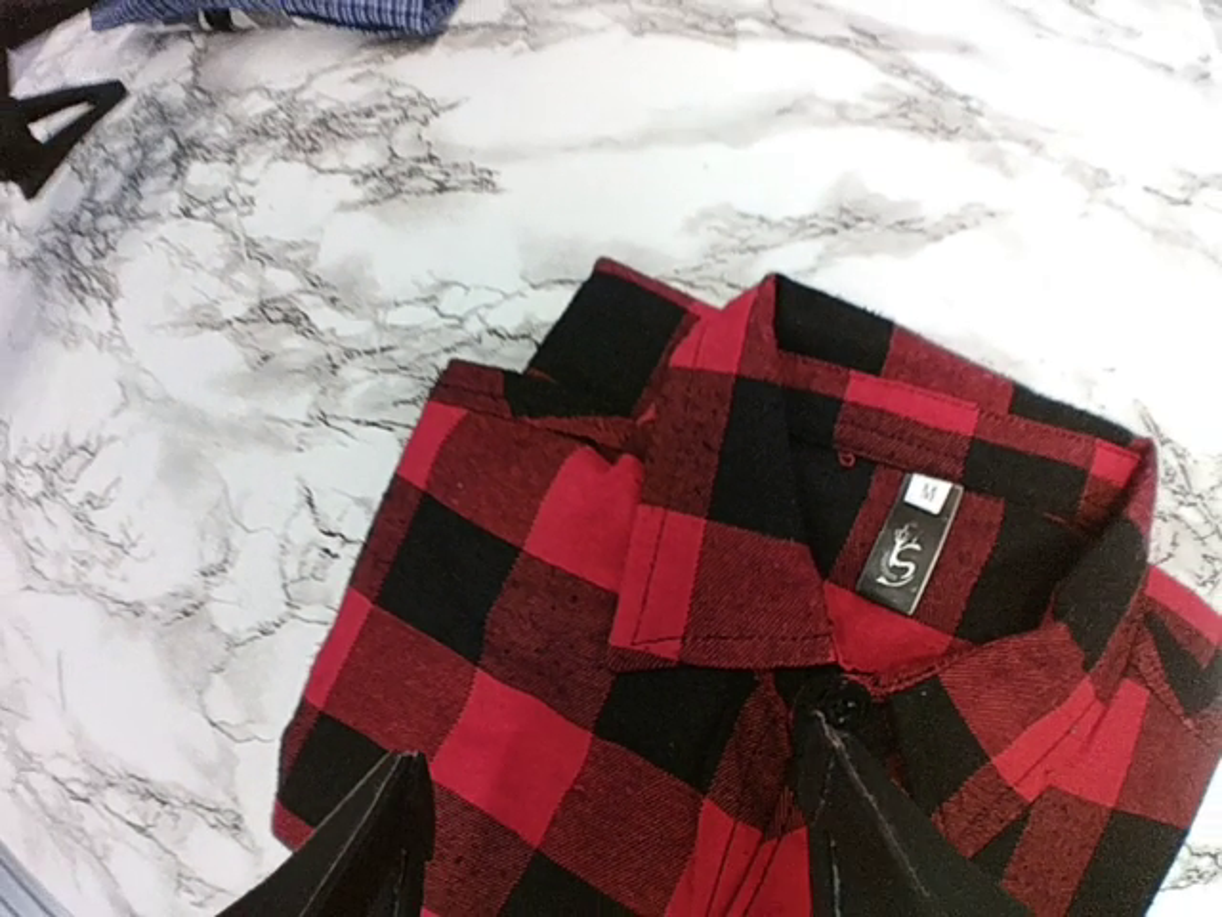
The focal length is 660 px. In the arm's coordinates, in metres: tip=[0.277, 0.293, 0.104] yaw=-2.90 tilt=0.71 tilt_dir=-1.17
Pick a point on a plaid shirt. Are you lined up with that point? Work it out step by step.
Plaid shirt: at (575, 652)
Where the gripper would land if lowered straight down: (635, 720)
Error right in the image ≈ -0.016 m
Error up in the image ≈ 0.018 m
Image right, in the arm's axes = (cos(yaw), sin(yaw)) = (cos(-2.90), sin(-2.90)) = (-0.971, -0.239)
Image up, in the arm's axes = (-sin(yaw), cos(yaw)) = (0.239, -0.971)
Move = error right · image right + error up · image up = -0.016 · (-0.971, -0.239) + 0.018 · (0.239, -0.971) = (0.020, -0.014) m
Goal = tip + move = (0.277, 0.293) + (0.020, -0.014) = (0.297, 0.279) m
Length of the move = √(0.020² + (-0.014)²) = 0.024 m
Lined up (within 0.02 m)? 0.024 ≥ 0.02, so no
